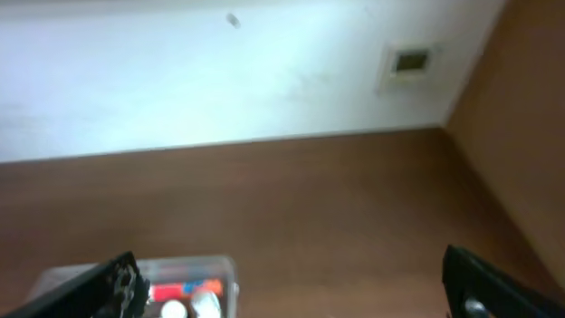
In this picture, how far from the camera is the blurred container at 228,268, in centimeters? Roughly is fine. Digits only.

50

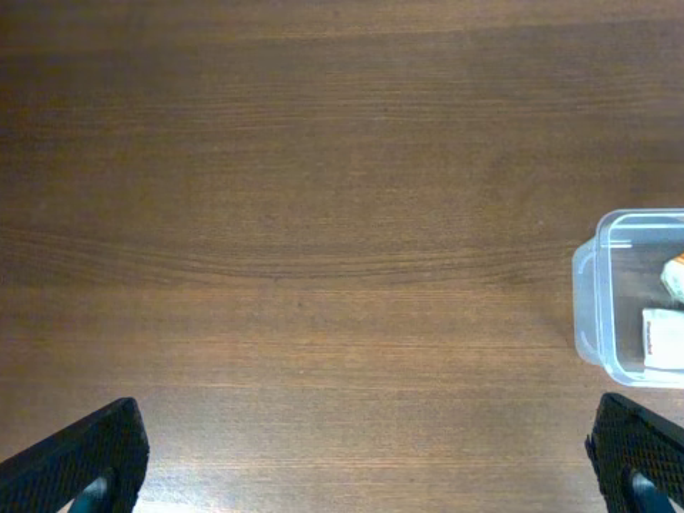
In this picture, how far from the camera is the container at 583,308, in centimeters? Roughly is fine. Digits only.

43

